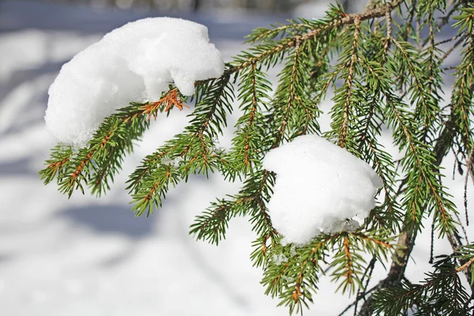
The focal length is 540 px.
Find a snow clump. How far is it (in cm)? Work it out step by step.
Location: (129, 73)
Edges: (45, 117), (208, 35)
Apparent size = √((208 − 45)² + (117 − 35)²) = 182 px
Physical size ≈ 16.6 cm
Distance from the camera = focal length × physical size / apparent size = 540 × 16.6 / 182 = 49.3 cm
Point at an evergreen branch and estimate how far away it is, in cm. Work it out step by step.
Location: (350, 84)
Edges: (340, 146), (358, 18)
Apparent size = √((358 − 340)² + (146 − 18)²) = 129 px
Physical size ≈ 11.5 cm
Distance from the camera = focal length × physical size / apparent size = 540 × 11.5 / 129 = 48.1 cm
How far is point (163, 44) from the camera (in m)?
0.50
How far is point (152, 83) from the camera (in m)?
0.49
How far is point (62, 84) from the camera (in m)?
0.49
